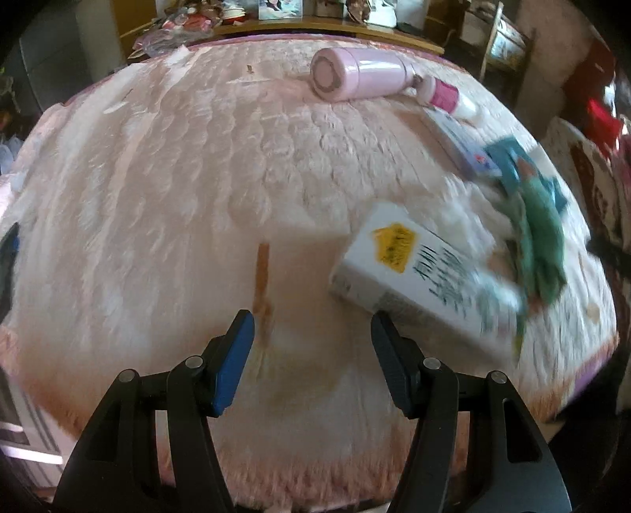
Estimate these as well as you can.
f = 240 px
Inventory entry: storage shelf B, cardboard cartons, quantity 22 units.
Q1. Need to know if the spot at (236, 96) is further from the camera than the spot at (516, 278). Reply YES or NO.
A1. YES

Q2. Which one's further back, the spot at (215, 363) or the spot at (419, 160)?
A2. the spot at (419, 160)

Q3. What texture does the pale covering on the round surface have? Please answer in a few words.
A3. Quilted, with a fuzzy edge

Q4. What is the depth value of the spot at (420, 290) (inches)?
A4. 4.1 inches

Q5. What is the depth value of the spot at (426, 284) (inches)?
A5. 4.1 inches

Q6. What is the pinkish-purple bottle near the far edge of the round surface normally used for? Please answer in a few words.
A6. Holding a liquid

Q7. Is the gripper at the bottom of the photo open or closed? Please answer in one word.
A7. Open

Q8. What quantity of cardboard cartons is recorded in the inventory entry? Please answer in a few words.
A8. 22 units

